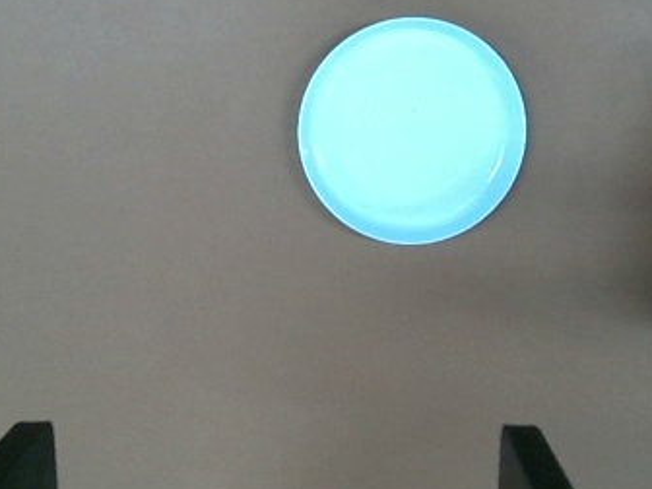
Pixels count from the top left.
> How much distance separates the camera from the point at 441,237?
62.5 cm.
> How much distance separates the camera from the point at 585,183?
63.3 cm.
> How much distance separates the camera from the point at 633,363?
66.7 cm.
